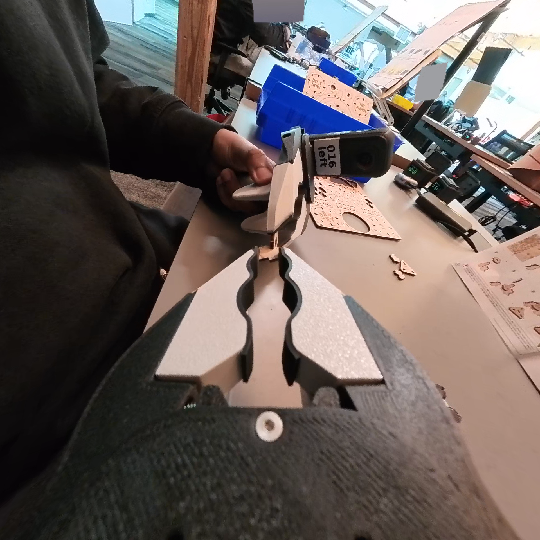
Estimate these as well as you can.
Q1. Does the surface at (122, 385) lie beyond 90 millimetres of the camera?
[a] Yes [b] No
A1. [b]

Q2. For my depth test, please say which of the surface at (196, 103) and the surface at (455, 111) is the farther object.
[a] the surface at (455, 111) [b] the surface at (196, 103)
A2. [a]

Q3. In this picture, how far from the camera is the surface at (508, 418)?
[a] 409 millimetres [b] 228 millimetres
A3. [b]

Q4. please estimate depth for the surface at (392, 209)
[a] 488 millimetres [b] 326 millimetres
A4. [a]

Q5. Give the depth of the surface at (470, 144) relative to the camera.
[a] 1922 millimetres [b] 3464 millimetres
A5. [a]

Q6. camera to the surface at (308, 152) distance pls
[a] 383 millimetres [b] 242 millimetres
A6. [b]

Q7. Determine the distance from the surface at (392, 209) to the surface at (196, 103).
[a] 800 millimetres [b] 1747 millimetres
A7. [b]

